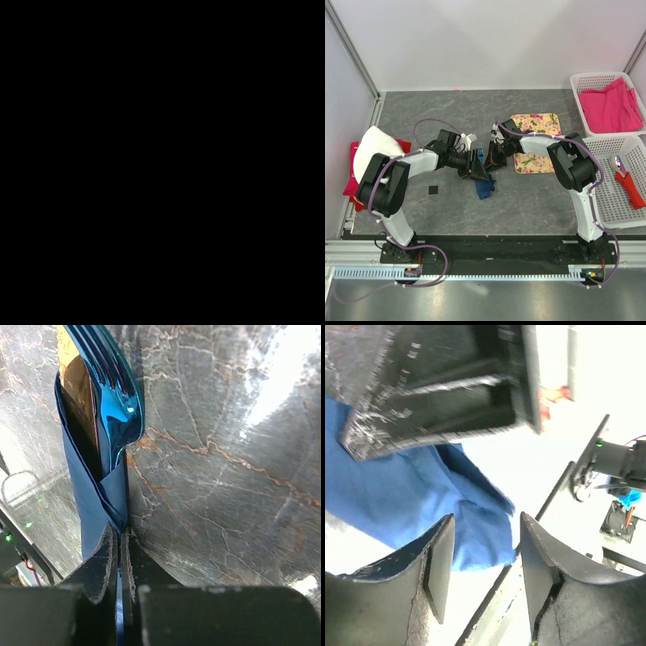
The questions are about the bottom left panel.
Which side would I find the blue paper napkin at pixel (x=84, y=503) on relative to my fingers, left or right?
Left
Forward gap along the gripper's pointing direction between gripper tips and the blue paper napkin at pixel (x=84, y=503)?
12 mm
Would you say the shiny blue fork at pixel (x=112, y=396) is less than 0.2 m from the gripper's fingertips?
Yes
